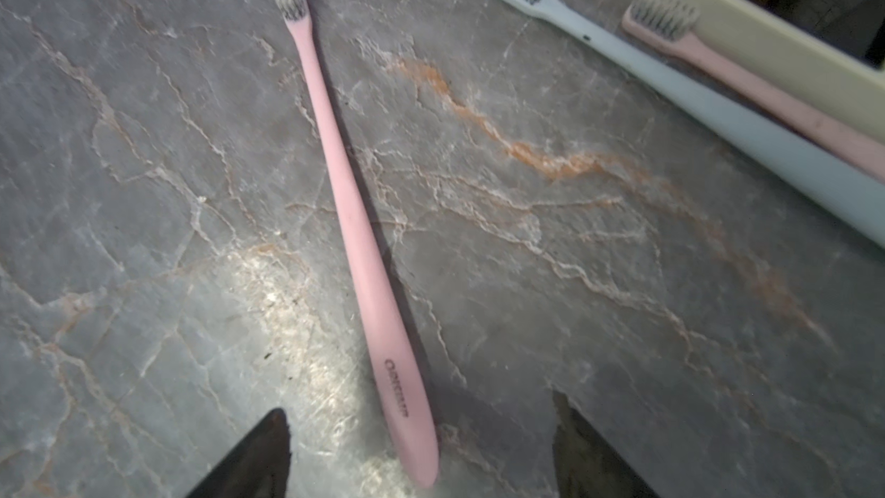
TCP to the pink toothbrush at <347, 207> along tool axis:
6 cm.
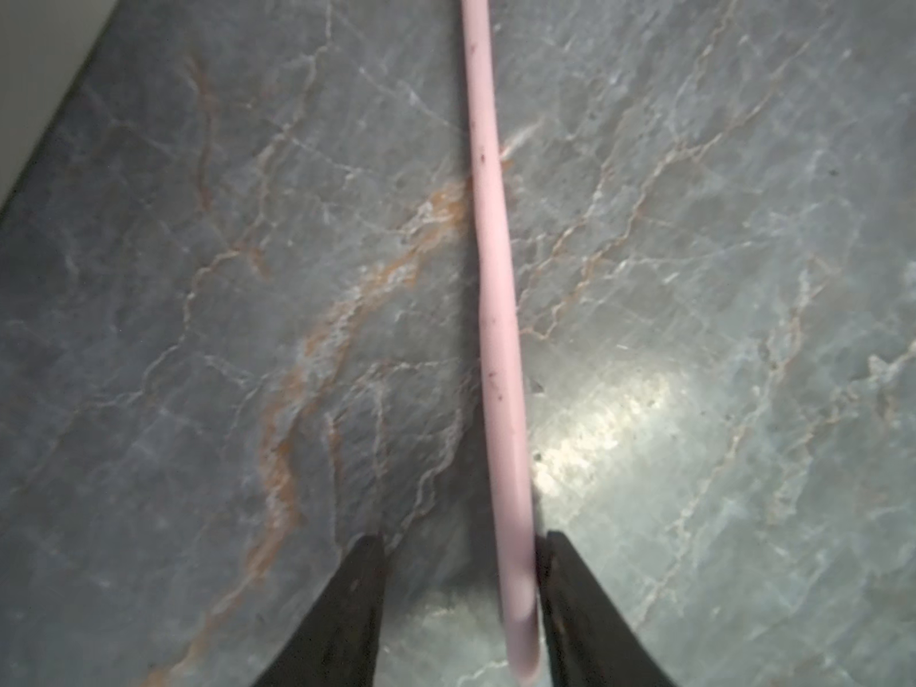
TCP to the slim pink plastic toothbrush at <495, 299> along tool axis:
2 cm.
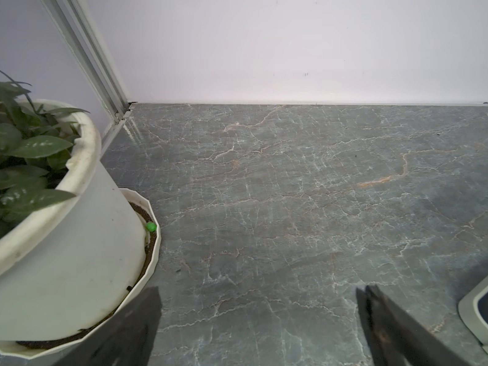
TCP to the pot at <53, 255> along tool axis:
3 cm.
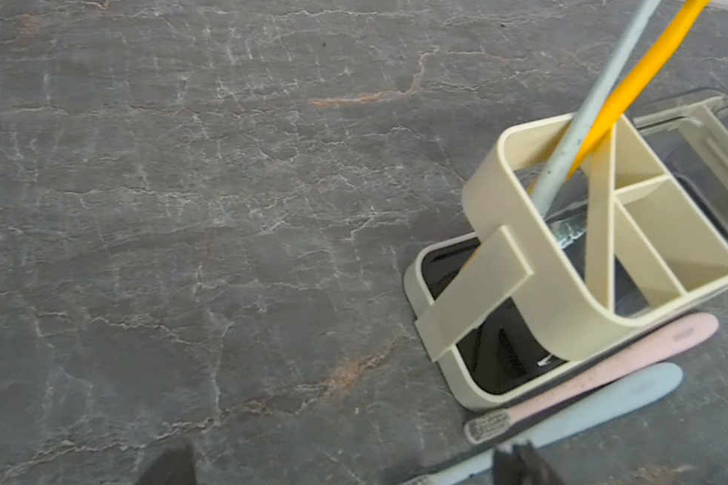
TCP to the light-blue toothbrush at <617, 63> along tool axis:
13 cm.
